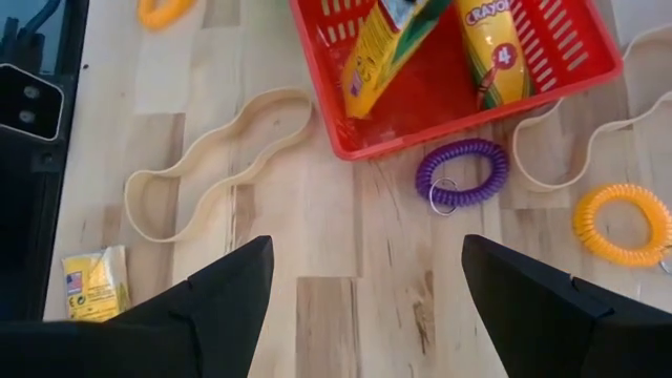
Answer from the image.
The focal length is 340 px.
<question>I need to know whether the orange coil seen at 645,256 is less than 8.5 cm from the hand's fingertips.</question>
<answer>no</answer>
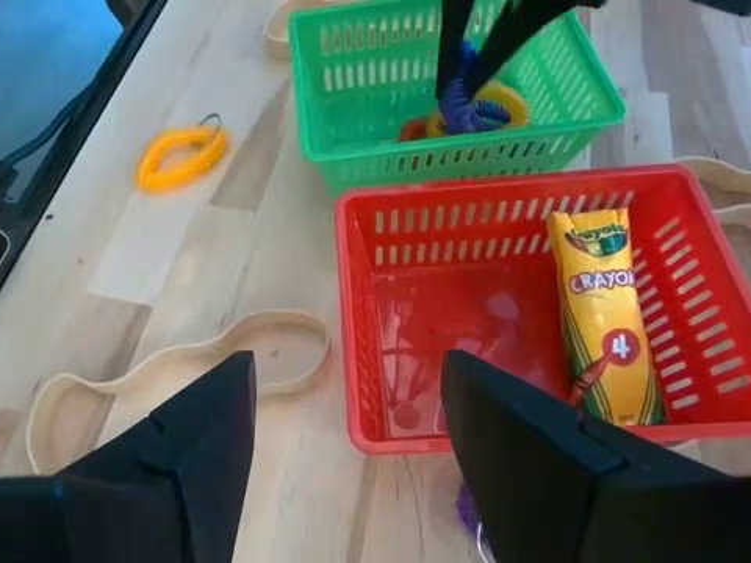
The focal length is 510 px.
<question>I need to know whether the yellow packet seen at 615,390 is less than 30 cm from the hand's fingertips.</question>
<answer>yes</answer>
